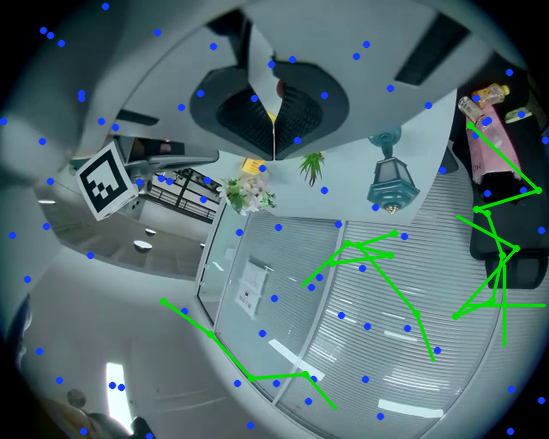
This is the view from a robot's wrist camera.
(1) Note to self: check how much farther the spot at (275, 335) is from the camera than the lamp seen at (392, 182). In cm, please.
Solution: ~67.2 cm
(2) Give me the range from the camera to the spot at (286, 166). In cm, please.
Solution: ~44.3 cm
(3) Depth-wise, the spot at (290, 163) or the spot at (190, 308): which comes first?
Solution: The spot at (290, 163)
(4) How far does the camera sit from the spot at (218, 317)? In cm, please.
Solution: ~132.8 cm
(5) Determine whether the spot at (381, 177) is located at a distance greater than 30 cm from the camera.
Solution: No
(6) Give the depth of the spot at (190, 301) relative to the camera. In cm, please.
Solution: ~198.6 cm
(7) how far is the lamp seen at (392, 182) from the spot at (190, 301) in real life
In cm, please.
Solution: ~301.6 cm
